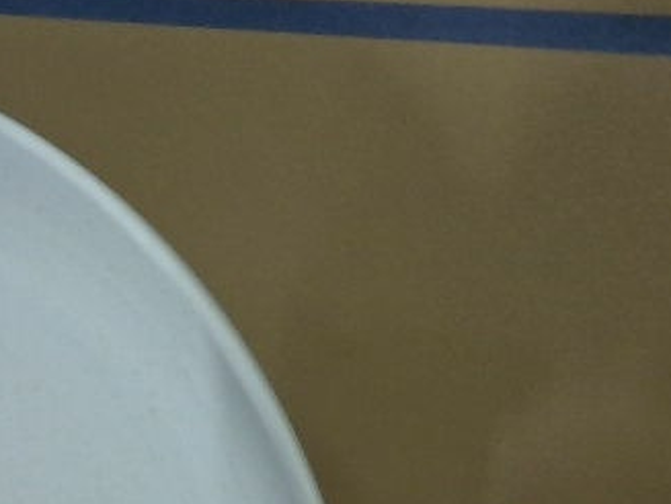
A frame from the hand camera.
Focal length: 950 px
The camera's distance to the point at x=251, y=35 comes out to 27.6 cm.
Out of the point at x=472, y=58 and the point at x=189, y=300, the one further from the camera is the point at x=472, y=58.
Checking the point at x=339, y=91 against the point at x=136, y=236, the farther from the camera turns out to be the point at x=339, y=91.
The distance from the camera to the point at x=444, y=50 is 25.8 cm.
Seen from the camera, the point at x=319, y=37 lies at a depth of 26.9 cm.
